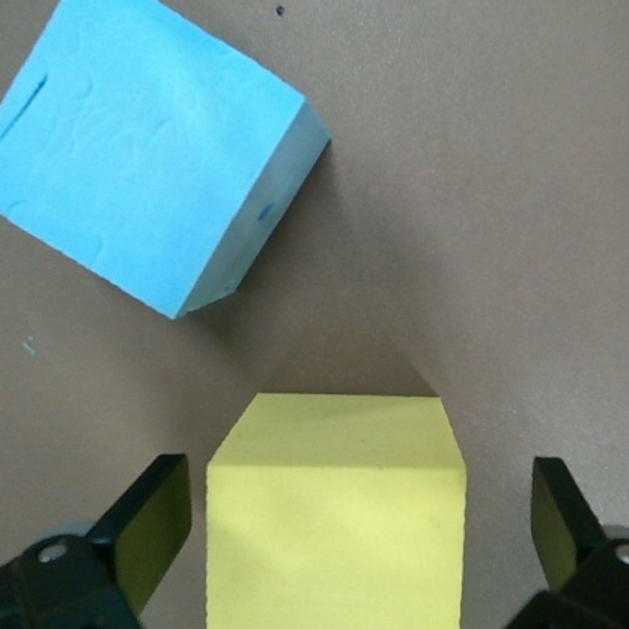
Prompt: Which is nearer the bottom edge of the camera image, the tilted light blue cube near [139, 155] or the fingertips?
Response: The fingertips.

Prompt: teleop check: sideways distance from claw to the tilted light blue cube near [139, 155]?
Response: 48 millimetres to the left.

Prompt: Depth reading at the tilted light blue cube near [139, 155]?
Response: 132 millimetres.

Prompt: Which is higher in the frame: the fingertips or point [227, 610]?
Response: The fingertips.

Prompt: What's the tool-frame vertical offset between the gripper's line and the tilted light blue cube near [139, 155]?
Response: 92 millimetres up.

